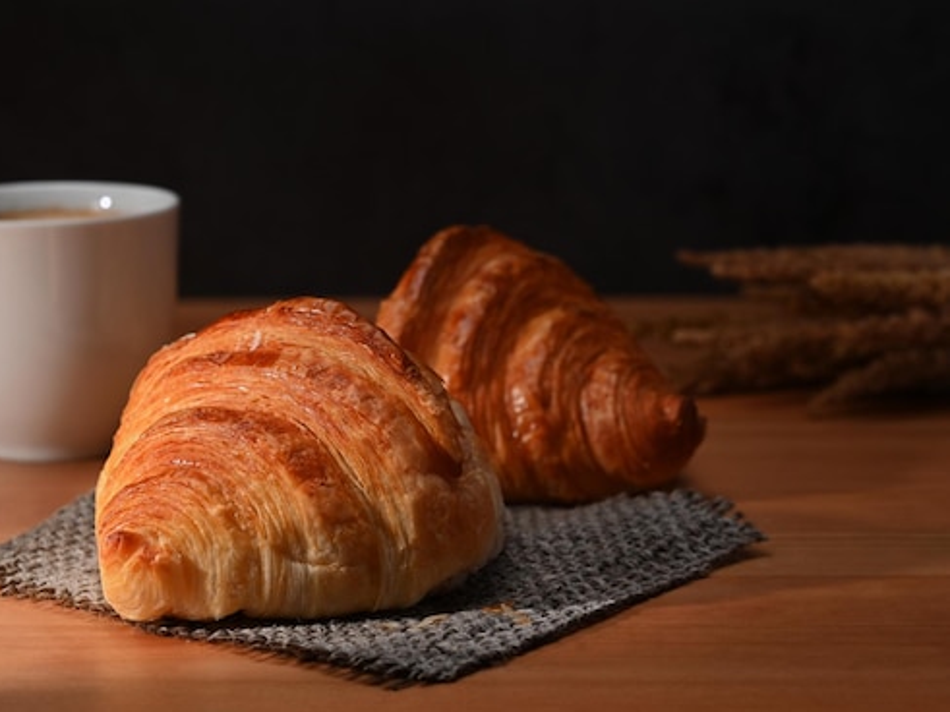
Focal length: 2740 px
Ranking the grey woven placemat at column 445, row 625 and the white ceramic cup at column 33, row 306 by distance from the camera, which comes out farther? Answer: The white ceramic cup lies farther out.
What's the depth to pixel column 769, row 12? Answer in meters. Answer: The camera is 1.160 m from pixel column 769, row 12.
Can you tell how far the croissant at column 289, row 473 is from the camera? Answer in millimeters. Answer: 710 mm.
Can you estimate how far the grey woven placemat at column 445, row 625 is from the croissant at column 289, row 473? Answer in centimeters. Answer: Around 5.7 cm.
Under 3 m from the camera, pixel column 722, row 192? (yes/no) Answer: yes
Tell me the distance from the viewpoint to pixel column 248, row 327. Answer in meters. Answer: Pixel column 248, row 327 sits about 0.753 m away.
